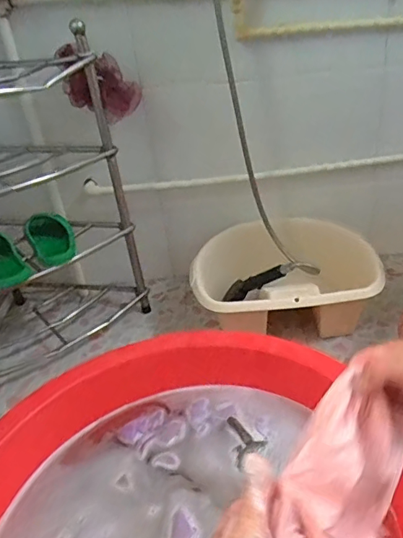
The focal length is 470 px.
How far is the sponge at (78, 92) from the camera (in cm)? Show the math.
Edge pixels: (60, 46), (126, 117)
True size ≈ 20.4 cm
Apparent size = √((126 - 60)² + (117 - 46)²) = 97 px
Depth = focal length × true size / apparent size = 470 × 20.4 / 97 = 98.8 cm
